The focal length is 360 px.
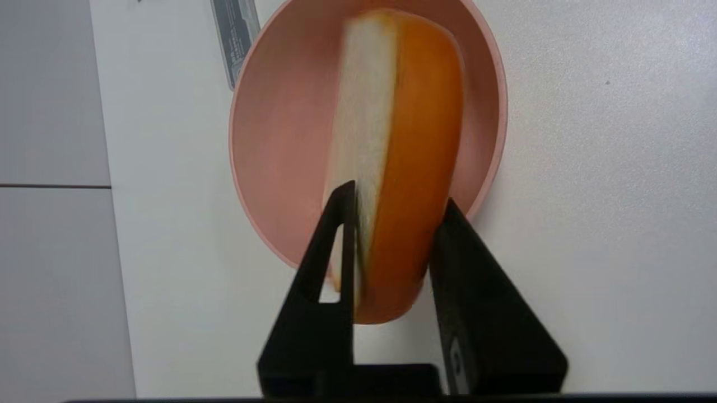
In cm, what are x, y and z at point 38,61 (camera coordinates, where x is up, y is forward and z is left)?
(15.3, 38.4, 34.3)

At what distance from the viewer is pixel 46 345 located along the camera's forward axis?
0.348 metres

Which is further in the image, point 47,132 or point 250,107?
point 47,132

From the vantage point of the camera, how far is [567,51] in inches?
7.14

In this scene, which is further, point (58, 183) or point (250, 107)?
point (58, 183)

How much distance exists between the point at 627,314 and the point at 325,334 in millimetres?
170

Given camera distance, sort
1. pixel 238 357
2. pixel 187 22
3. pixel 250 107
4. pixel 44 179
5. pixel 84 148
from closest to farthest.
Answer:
1. pixel 250 107
2. pixel 238 357
3. pixel 187 22
4. pixel 44 179
5. pixel 84 148

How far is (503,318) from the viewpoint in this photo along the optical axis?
0.072m

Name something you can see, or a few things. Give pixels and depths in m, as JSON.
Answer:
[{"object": "pink bowl", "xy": [269, 129], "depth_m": 0.222}, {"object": "toast slice", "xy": [392, 167], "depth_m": 0.090}]

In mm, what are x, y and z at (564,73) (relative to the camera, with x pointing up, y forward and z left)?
(67, 182, -105)

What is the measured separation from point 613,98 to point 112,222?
1.587ft

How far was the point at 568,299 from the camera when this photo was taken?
0.184 meters

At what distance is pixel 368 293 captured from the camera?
0.349ft

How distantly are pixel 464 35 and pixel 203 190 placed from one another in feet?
0.885

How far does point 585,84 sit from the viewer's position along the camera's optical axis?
0.583ft

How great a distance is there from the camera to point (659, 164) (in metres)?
0.164

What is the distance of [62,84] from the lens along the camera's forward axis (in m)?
0.399

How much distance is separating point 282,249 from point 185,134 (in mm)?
224
